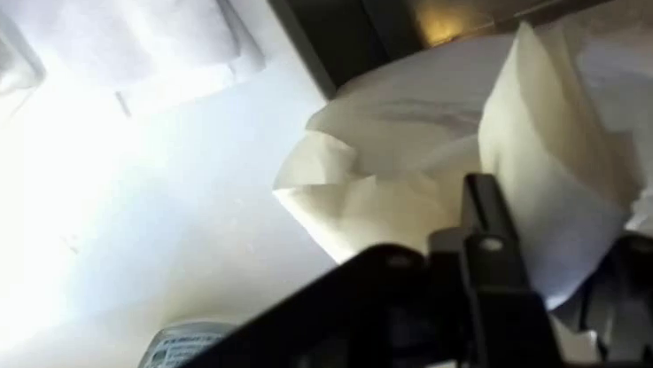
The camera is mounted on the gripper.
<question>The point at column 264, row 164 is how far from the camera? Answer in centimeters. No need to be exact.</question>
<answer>32 centimeters.</answer>
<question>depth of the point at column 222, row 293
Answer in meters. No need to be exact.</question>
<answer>0.39 meters.</answer>
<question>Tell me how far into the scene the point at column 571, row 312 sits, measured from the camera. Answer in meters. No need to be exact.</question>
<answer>0.12 meters.</answer>
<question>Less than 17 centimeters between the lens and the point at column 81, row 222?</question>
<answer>No.</answer>
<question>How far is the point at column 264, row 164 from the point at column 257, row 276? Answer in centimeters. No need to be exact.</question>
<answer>8 centimeters.</answer>
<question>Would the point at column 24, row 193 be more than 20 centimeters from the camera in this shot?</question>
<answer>Yes.</answer>
